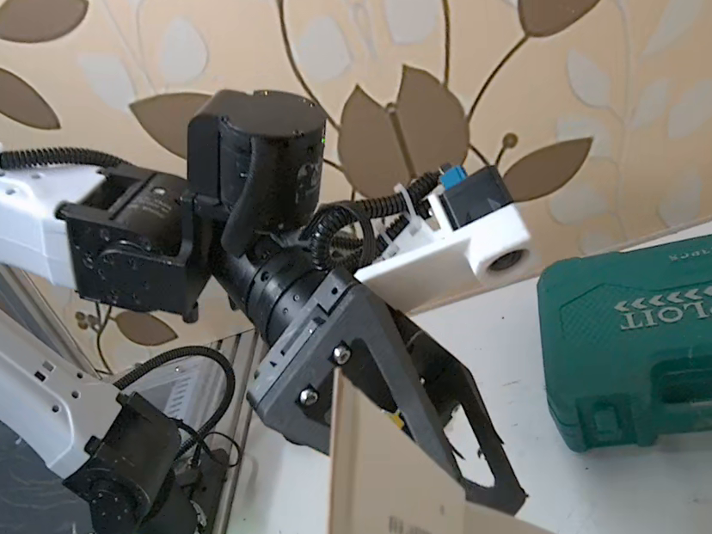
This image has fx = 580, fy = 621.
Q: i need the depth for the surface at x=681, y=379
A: 45 cm
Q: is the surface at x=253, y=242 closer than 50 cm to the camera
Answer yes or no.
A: yes
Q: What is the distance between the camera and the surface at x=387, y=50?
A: 64 cm
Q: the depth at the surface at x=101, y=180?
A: 36 cm
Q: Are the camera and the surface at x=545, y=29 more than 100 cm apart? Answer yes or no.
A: no
